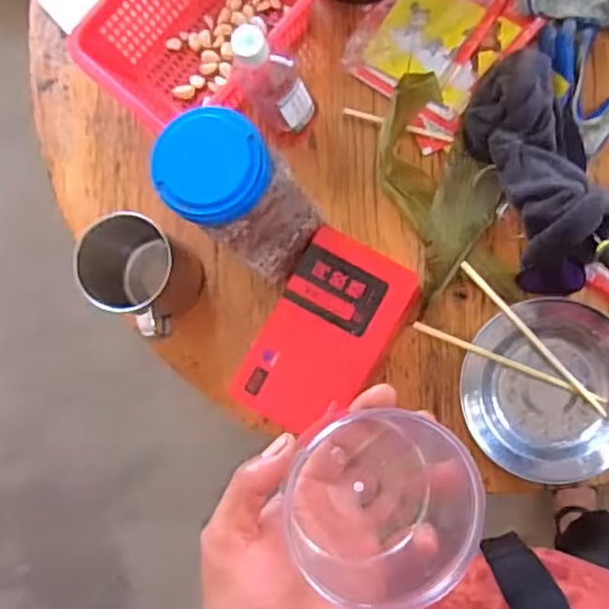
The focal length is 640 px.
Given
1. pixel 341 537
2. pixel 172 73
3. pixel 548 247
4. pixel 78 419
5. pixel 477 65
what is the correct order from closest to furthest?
pixel 341 537 → pixel 548 247 → pixel 477 65 → pixel 172 73 → pixel 78 419

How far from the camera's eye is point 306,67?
78.1 cm

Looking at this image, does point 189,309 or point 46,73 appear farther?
point 46,73

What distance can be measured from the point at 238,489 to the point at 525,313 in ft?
1.560

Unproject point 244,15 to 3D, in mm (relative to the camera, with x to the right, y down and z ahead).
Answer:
(-63, -339, 798)

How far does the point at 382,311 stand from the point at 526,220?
0.184m

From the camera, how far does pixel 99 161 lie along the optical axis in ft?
2.700

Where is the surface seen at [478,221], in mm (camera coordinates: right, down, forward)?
(192, -90, 678)

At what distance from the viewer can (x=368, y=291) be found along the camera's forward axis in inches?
25.37

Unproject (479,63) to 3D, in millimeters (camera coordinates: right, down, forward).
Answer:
(203, -273, 718)

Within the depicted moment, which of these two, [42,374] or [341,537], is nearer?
[341,537]

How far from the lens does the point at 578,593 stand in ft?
1.121

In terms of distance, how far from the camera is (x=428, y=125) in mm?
723

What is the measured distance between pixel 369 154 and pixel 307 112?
8.3 cm

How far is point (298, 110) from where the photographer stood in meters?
0.714

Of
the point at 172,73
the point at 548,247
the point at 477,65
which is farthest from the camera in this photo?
the point at 172,73

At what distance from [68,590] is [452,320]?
116.3cm

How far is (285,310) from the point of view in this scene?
25.79 inches

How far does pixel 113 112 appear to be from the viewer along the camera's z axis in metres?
0.831

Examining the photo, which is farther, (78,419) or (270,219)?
(78,419)

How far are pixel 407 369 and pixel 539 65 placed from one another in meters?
0.353

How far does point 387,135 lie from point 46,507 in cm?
121.4

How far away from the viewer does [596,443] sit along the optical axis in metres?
0.607
